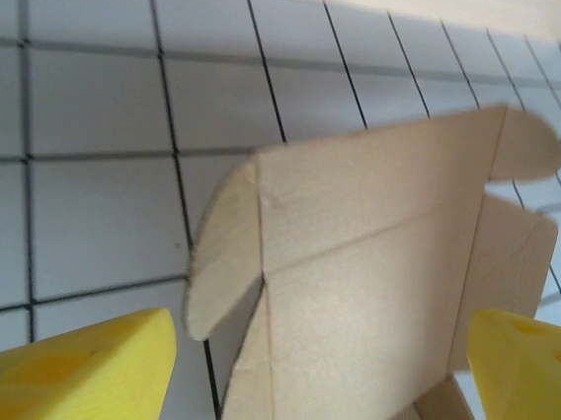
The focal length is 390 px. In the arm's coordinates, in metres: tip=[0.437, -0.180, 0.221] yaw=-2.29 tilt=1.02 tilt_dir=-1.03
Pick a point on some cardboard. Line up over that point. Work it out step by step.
Cardboard: at (371, 232)
Spot straight below the gripper: (233, 353)
Error right in the image ≈ 0.052 m
Error up in the image ≈ 0.051 m
Image right, in the arm's axes = (cos(yaw), sin(yaw)) = (cos(-2.29), sin(-2.29)) = (-0.659, -0.752)
Image up, in the arm's axes = (-sin(yaw), cos(yaw)) = (0.752, -0.659)
Move = error right × image right + error up × image up = 0.052 × (-0.659, -0.752) + 0.051 × (0.752, -0.659) = (0.004, -0.073) m
New position = tip + move = (0.437, -0.180) + (0.004, -0.073) = (0.441, -0.253) m
Length of the move = √(0.004² + (-0.073)²) = 0.073 m
Lined up to begin with (within 0.02 m)? 0.073 ≥ 0.02, so no
